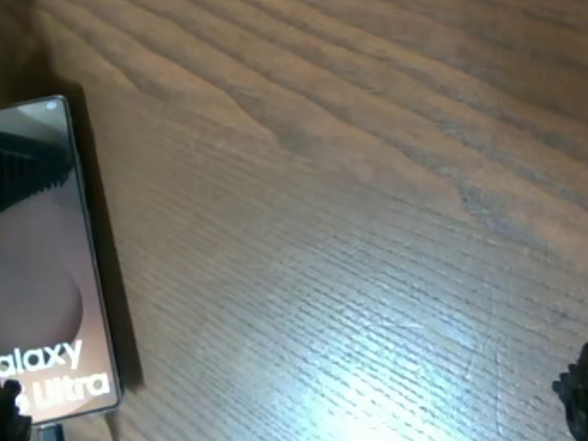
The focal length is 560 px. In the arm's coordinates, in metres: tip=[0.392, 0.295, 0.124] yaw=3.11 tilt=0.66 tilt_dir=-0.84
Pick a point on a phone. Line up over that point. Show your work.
Phone: pixel (21, 265)
Going straight down, the gripper lands at: (435, 311)
Offset right in the image ~ -0.206 m
Offset up in the image ~ 0.010 m
Image right, in the arm's axes = (cos(yaw), sin(yaw)) = (cos(3.11), sin(3.11)) = (-1.000, 0.032)
Image up, in the arm's axes = (-sin(yaw), cos(yaw)) = (-0.032, -1.000)
Move = offset right * image right + offset up * image up = -0.206 * (-1.000, 0.032) + 0.010 * (-0.032, -1.000) = (0.206, -0.017) m
New position = tip + move = (0.392, 0.295) + (0.206, -0.017) = (0.598, 0.278) m
Length of the move = sqrt(0.206**2 + (-0.017)**2) = 0.207 m
Lined up before the move (within 0.02 m)? 0.207 >= 0.02, so no
